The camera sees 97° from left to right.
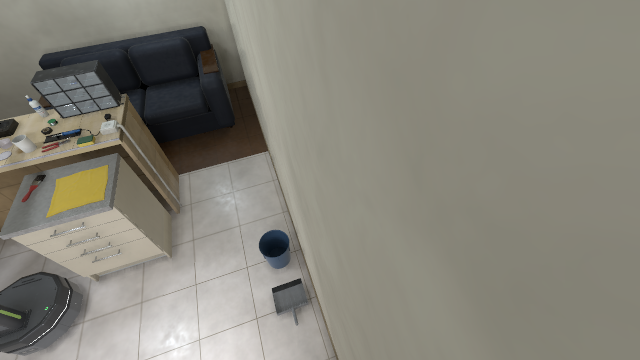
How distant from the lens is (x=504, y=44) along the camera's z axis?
0.407 ft

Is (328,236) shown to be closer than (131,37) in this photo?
Yes

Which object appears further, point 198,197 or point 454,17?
point 198,197

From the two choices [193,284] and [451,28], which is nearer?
[451,28]

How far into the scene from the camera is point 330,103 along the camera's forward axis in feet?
1.311

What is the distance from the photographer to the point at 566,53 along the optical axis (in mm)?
102

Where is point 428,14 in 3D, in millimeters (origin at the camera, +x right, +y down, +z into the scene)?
(63, -96, 164)

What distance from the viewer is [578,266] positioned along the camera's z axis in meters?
0.120

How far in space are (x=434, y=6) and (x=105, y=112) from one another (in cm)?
264.7

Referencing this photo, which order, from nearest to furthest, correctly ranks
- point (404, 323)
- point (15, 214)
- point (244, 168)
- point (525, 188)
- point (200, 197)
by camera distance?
1. point (525, 188)
2. point (404, 323)
3. point (15, 214)
4. point (200, 197)
5. point (244, 168)

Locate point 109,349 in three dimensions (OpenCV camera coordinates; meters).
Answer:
(-1.506, 1.213, 2.024)

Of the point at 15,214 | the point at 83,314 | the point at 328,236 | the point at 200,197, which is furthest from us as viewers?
the point at 200,197

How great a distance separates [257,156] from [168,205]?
3.366 feet

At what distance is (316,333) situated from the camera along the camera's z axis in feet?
6.671

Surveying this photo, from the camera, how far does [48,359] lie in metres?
2.001

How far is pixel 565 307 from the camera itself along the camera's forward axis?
0.433ft

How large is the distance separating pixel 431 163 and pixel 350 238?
33.9 cm

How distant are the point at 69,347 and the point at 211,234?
121.2 cm

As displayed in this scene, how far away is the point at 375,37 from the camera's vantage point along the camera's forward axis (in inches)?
9.00

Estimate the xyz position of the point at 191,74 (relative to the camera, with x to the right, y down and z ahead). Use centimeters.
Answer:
(-150.9, -123.9, 332.3)

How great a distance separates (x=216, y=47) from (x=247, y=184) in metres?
1.948

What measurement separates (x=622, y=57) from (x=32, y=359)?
10.340 feet

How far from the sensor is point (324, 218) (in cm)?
74.6
